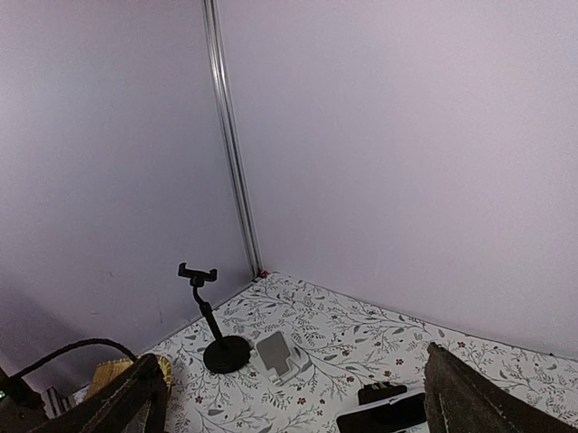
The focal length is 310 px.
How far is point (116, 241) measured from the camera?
66.6 centimetres

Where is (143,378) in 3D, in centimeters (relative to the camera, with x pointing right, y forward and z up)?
(-4.6, 8.0, -5.1)

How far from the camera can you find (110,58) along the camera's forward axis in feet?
1.89

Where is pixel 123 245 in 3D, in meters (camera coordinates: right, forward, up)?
(-0.411, 0.679, -0.076)

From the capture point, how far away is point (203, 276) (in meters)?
0.58

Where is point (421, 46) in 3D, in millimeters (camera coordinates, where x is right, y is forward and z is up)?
(235, 463, 303)

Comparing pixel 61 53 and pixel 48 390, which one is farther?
pixel 48 390

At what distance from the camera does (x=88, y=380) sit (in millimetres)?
609

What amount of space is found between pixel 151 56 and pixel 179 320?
28.74 inches

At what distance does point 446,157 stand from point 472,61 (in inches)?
7.20

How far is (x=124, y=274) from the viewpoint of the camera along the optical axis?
688mm

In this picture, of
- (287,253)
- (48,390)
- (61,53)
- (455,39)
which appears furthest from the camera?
(287,253)

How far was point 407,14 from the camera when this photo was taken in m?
0.45

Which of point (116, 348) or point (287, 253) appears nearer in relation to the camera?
point (116, 348)

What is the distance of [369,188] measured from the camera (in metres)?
0.65

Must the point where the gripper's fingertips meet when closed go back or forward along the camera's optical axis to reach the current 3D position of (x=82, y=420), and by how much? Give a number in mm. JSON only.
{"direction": "back", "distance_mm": 43}

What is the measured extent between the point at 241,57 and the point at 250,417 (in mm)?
844

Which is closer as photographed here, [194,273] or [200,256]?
[194,273]

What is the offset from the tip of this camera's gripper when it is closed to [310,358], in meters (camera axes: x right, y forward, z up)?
(0.041, 0.516, -0.255)

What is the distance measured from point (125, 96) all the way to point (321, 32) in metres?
0.47

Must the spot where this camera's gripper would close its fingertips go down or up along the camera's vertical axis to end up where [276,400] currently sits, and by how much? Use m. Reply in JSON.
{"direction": "down", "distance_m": 0.302}

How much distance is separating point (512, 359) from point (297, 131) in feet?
2.33

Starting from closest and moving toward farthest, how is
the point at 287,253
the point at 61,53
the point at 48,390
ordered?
the point at 61,53 → the point at 48,390 → the point at 287,253

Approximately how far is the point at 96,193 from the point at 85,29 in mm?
394

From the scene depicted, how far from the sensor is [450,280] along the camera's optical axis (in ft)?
1.92

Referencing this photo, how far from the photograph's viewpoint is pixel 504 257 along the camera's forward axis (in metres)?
0.49

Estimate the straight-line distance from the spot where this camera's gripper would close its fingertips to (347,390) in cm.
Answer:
51.7
